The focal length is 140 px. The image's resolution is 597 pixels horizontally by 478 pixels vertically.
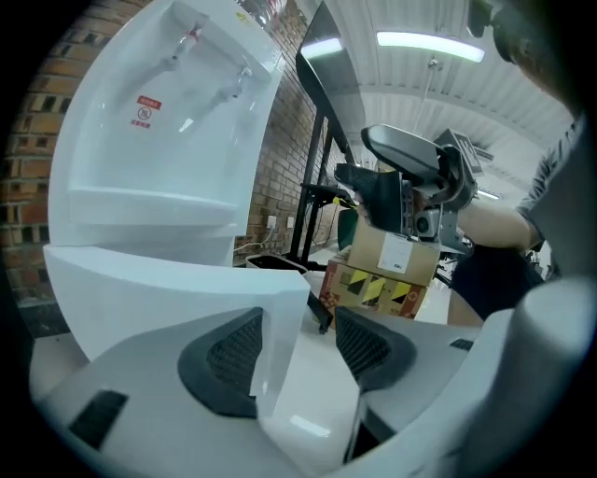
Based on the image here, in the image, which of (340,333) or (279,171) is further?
(279,171)

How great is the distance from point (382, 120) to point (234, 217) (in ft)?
14.345

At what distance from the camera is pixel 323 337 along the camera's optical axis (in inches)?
19.37

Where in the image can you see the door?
(169, 290)

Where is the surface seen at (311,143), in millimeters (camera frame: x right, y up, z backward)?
(81, 581, -776)

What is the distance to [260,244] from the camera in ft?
3.147

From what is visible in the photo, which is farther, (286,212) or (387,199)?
(286,212)

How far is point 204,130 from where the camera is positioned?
0.175 m

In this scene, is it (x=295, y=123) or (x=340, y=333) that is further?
(x=295, y=123)

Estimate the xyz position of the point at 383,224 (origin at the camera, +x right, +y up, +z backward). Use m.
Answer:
(0.114, 0.017, -0.171)

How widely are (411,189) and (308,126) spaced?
139.6 cm

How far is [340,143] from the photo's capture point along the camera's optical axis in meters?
0.874

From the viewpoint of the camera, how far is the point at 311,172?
806 millimetres

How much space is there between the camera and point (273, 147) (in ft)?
2.758

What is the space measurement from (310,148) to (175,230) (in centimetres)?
85.3

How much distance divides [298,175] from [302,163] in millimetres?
138

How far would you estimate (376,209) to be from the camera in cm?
17.4

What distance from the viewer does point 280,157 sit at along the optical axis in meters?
0.927
